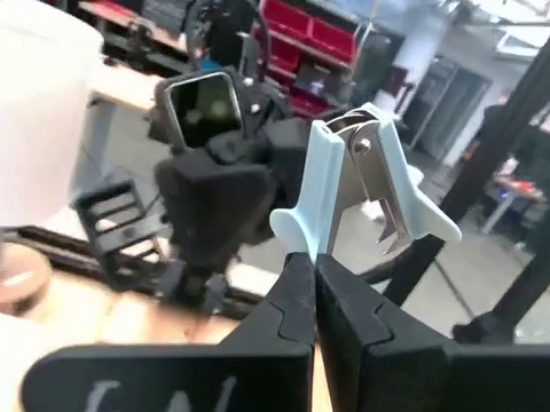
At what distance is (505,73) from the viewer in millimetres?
4650

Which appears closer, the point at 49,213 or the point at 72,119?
the point at 72,119

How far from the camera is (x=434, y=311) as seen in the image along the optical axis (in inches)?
107.41

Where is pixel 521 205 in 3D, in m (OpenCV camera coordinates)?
(3.305, -0.008, 4.865)

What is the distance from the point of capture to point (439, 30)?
4.476 meters

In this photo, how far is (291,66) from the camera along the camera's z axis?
4510 mm

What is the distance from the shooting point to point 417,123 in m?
5.078

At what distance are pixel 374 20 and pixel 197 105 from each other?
4.996 m

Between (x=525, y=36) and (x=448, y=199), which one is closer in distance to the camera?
(x=448, y=199)

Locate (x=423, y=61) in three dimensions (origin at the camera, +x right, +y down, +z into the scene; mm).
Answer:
(1864, -1819, 4616)

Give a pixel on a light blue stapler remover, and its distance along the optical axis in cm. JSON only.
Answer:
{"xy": [353, 182], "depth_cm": 12.4}

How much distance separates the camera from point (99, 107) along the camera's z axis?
2288 millimetres

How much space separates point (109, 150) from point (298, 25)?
108.55 inches

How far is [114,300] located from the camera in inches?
25.37

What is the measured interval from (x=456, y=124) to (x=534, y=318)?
2.645 metres

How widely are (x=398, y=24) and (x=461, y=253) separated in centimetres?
284.8

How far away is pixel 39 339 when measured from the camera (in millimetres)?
449
